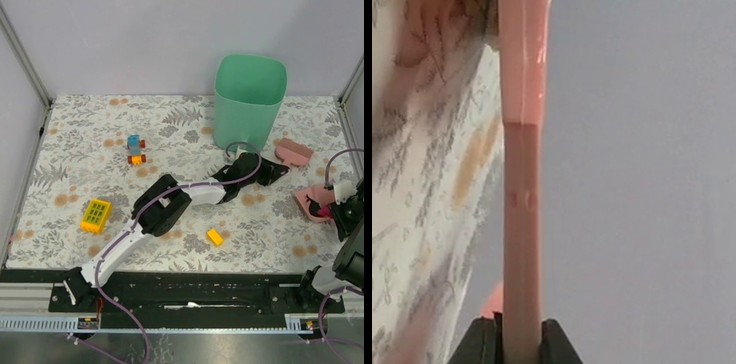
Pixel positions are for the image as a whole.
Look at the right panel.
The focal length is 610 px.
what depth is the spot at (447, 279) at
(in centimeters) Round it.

Its depth is about 27 centimeters.

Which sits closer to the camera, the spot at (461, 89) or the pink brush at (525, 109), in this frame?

Closer: the pink brush at (525, 109)

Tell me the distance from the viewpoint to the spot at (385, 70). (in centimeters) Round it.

12 centimeters, roughly.

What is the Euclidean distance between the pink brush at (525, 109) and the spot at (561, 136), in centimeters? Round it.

33 centimeters

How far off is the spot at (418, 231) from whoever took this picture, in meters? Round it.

The spot at (418, 231) sits about 0.19 meters away.

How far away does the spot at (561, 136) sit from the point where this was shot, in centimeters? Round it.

Close to 45 centimeters.

